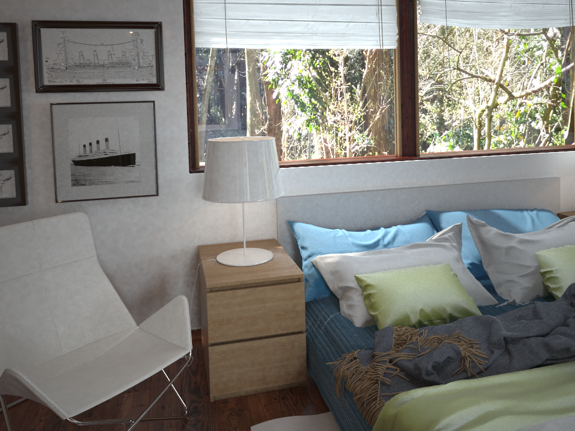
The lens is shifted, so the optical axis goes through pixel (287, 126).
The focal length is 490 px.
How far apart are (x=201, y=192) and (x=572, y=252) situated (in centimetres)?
189

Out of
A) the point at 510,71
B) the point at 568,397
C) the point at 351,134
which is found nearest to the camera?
the point at 568,397

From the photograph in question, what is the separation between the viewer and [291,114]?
9.56 feet

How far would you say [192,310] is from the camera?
2676mm

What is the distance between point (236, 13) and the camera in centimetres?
279

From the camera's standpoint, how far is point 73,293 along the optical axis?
6.91 ft

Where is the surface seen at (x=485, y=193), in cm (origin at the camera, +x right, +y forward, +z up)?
(123, 304, -41)

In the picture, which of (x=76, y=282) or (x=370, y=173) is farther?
(x=370, y=173)

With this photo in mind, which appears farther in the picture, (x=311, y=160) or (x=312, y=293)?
(x=311, y=160)

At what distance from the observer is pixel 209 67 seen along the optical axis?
2793mm

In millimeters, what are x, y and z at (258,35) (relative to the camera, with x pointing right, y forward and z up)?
(-168, 2791, 519)

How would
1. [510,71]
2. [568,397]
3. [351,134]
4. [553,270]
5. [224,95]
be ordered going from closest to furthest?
1. [568,397]
2. [553,270]
3. [224,95]
4. [351,134]
5. [510,71]

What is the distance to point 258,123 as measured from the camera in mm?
2870

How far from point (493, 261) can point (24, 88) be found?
2.51 metres

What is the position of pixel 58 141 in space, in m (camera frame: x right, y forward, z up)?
(-1.15, 2.45, -0.07)

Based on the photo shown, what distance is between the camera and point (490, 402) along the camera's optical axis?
1.39m

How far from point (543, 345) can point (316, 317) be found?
979mm

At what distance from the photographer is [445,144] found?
10.4 ft

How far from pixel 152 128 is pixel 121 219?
51 cm

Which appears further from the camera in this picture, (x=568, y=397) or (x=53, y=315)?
(x=53, y=315)

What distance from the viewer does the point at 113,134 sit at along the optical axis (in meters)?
2.51

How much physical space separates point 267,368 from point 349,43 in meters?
1.81

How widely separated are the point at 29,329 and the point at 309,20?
2.06m
